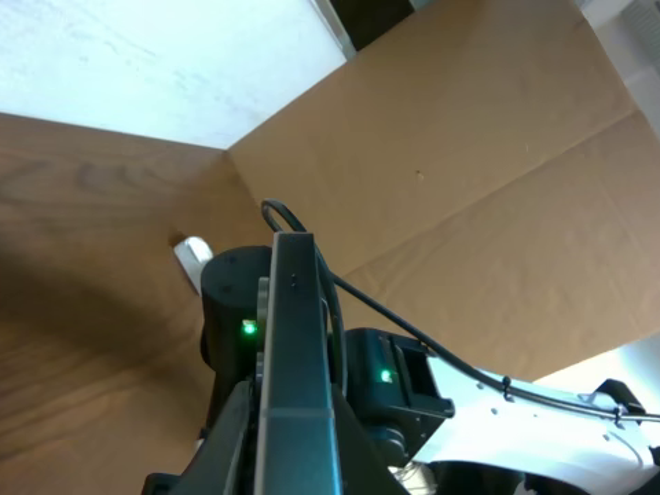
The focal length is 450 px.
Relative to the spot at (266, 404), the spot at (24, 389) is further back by twenty-eight centimetres.
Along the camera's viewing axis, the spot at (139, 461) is forty-two centimetres out.
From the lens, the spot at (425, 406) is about twenty-seven centimetres away.
